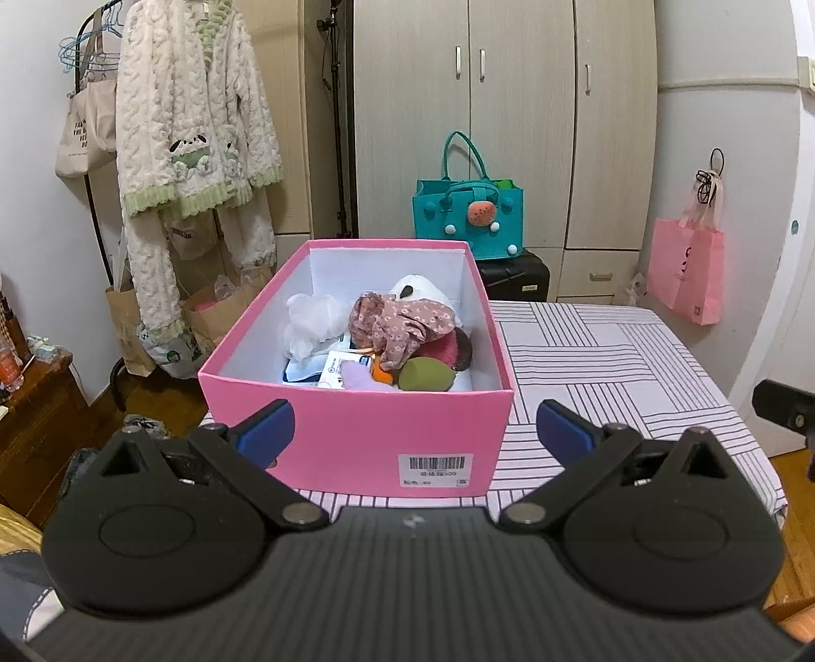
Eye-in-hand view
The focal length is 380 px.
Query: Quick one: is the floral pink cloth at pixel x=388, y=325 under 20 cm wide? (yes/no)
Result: yes
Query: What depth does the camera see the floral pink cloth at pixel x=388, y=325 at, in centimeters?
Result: 33.3 cm
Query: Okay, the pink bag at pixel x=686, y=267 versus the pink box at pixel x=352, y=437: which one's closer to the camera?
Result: the pink box
